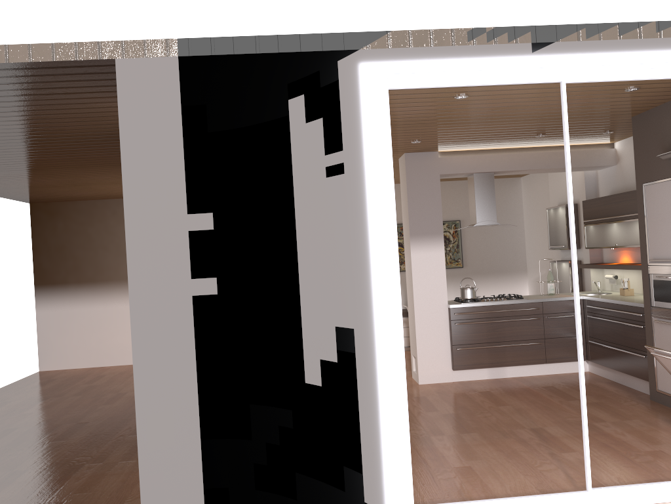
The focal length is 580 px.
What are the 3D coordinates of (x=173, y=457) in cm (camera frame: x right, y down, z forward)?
(-89, 113, 319)

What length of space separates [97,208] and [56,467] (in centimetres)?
561

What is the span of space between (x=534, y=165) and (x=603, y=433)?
10.9 feet

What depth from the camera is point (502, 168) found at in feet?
22.5

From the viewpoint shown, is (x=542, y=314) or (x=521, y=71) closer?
(x=521, y=71)

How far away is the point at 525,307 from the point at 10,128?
5497 millimetres

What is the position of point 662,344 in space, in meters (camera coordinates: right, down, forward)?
(2.99, 0.84, 5.32)

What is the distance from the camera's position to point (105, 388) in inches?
302

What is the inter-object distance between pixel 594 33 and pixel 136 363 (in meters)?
3.20

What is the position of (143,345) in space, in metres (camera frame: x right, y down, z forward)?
(-1.05, 0.51, 3.19)

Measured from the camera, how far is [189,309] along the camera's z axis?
10.5 feet

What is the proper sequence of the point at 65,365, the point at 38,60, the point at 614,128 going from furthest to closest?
the point at 65,365
the point at 614,128
the point at 38,60

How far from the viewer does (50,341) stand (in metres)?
9.35

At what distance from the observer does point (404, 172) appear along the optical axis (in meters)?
6.86

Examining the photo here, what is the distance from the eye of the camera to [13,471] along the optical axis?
4.60 m

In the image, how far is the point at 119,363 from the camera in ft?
30.9

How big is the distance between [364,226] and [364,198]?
0.51 ft

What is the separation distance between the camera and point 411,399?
6081 millimetres

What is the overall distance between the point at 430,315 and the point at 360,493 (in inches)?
146

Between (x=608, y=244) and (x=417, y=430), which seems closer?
(x=417, y=430)

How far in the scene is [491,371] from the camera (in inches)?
269

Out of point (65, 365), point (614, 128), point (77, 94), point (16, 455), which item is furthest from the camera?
point (65, 365)

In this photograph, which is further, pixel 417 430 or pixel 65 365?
pixel 65 365
